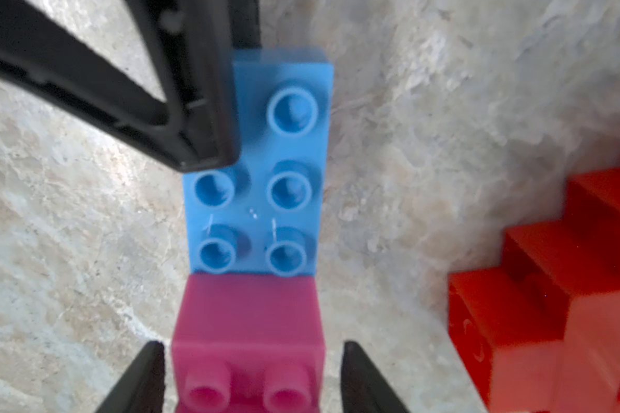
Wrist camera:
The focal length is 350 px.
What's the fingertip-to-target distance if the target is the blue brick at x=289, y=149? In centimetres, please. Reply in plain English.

From the fingertips, the distance to the blue brick at x=289, y=149 comes to 5.8 centimeters.

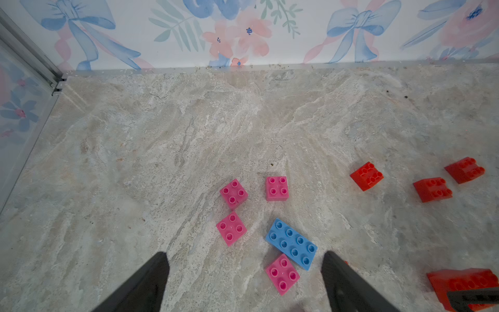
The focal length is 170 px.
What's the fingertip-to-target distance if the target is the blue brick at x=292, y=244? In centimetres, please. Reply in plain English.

From the fingertips, the distance to the blue brick at x=292, y=244 comes to 16.2 centimeters.

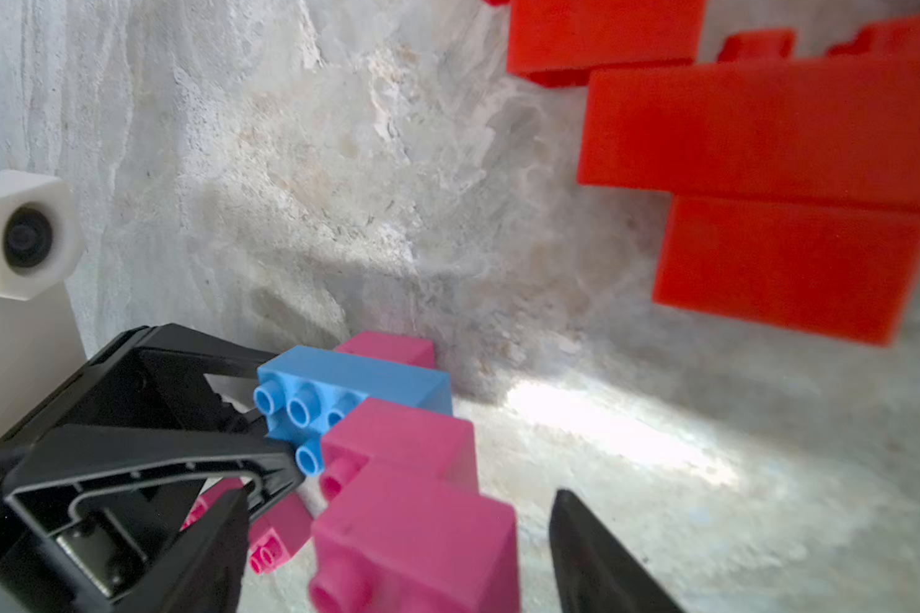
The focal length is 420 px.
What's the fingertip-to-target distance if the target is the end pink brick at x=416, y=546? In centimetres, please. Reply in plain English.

From the fingertips, the distance to the end pink brick at x=416, y=546 comes to 2.3 centimeters.

